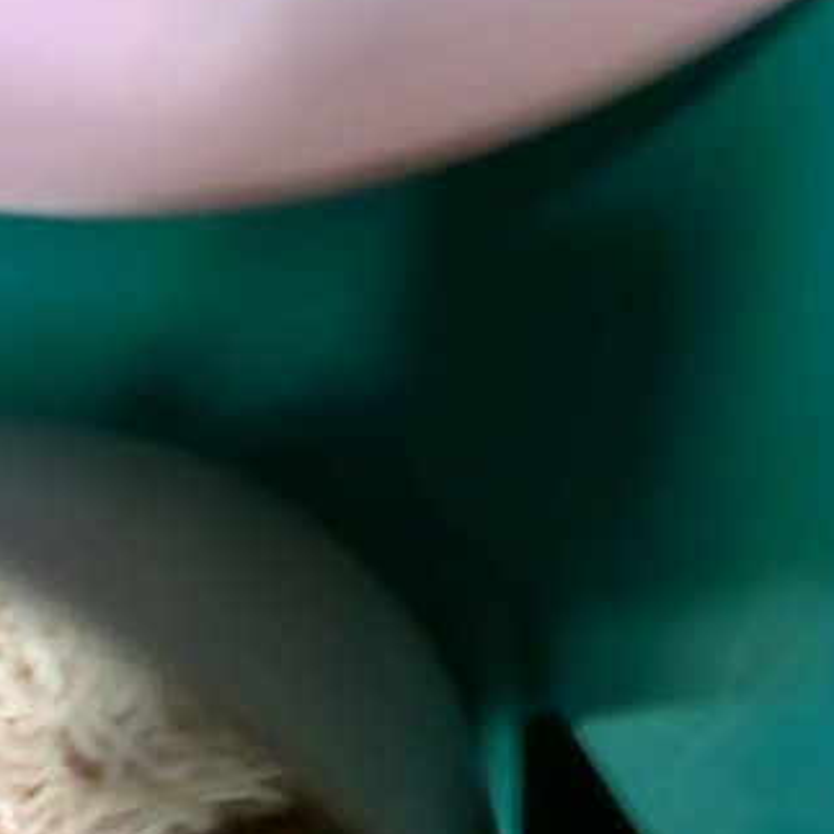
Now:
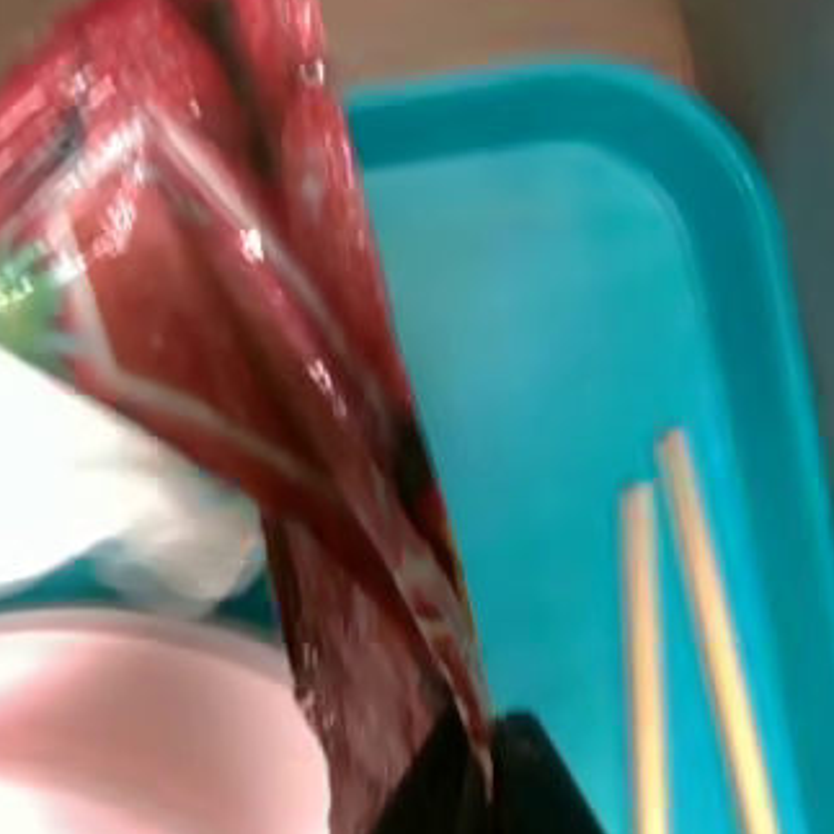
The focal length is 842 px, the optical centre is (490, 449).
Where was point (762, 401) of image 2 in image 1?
out of view
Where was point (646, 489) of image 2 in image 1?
out of view
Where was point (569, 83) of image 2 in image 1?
out of view
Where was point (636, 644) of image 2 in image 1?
out of view
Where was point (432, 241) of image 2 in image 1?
out of view
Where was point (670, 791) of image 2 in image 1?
out of view
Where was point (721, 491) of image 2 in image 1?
out of view
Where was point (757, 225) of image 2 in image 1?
out of view
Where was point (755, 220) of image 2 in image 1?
out of view
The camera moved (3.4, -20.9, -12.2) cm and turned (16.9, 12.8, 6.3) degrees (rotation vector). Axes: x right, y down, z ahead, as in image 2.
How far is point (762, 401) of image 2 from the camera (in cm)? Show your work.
Match in image 1: out of view, so can't triangulate
Estimated depth ~ 20.8 cm
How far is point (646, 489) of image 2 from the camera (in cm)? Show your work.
Match in image 1: out of view, so can't triangulate
Estimated depth ~ 21.1 cm
